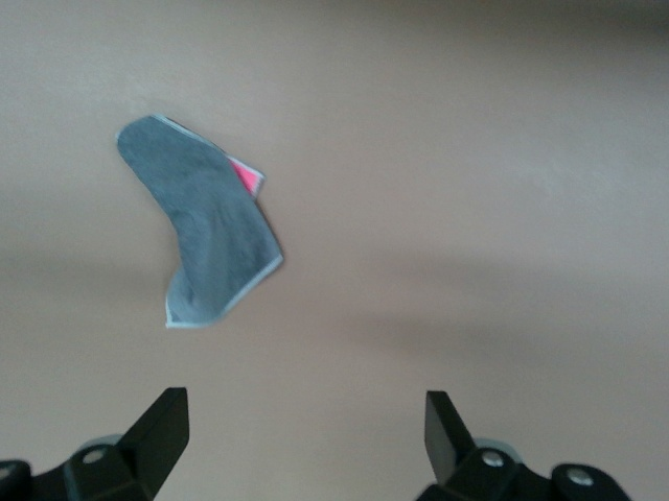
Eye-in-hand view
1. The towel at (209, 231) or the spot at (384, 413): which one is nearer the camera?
the towel at (209, 231)
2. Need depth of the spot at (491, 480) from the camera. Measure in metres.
roughly 0.096 m
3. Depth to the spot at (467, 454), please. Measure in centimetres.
roughly 11.0 cm
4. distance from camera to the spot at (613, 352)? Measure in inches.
roughly 20.6 in
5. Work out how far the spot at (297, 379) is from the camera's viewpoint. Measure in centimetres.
roughly 52.5 cm
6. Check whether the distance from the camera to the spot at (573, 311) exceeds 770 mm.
no
